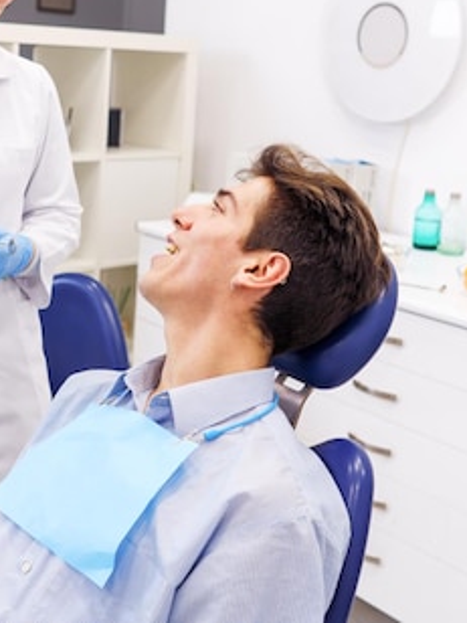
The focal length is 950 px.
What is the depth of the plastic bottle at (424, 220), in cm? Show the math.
Edges: (429, 189), (425, 250)
Actual size ≈ 15.9 cm
Size in the image = √((429 - 425)² + (250 - 189)²) = 61 px
Distance = focal length · actual size / size in the image = 950 · 15.9 / 61 = 247.6 cm
